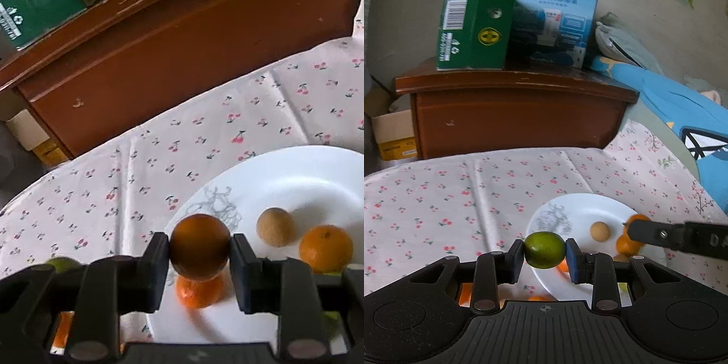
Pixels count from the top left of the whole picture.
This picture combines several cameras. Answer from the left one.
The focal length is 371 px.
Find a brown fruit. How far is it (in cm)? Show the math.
Position in the image: (274, 227)
Endpoints: (256, 227), (296, 227)
Apparent size = 296 - 256 = 40 px
True size ≈ 2.8 cm
Distance from the camera = focal length * true size / apparent size = 371 * 2.8 / 40 = 26.0 cm
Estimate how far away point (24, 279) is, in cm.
7.9
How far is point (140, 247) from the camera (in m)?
0.321
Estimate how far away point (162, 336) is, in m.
0.230
